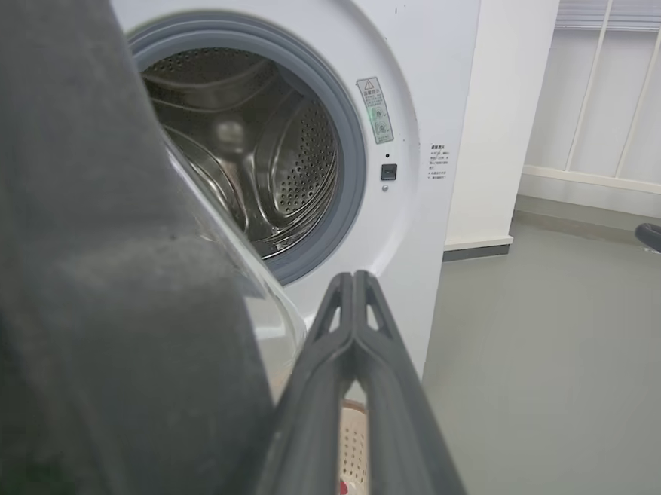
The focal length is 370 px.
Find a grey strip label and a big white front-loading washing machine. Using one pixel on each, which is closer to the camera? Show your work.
Grey strip label: at (368, 87), depth ≈ 45.3 cm
Big white front-loading washing machine: at (349, 197), depth ≈ 51.0 cm
Comparison: 45.3 < 51.0
Answer: grey strip label
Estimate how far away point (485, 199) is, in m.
1.287
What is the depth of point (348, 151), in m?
0.481
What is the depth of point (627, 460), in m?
0.647
